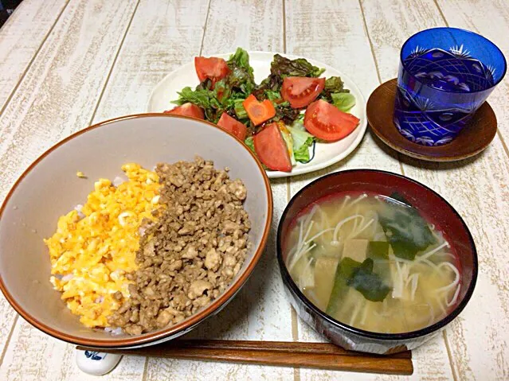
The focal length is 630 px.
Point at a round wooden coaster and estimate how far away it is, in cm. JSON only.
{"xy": [430, 153], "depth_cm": 51.1}
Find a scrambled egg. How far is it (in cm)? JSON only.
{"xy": [102, 244], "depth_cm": 44.7}
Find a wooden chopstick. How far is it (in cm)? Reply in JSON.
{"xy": [273, 354], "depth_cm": 41.5}
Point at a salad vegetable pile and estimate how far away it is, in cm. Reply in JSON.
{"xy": [270, 106], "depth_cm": 56.4}
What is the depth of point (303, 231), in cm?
45.2
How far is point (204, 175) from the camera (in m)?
0.47
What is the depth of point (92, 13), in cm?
75.5
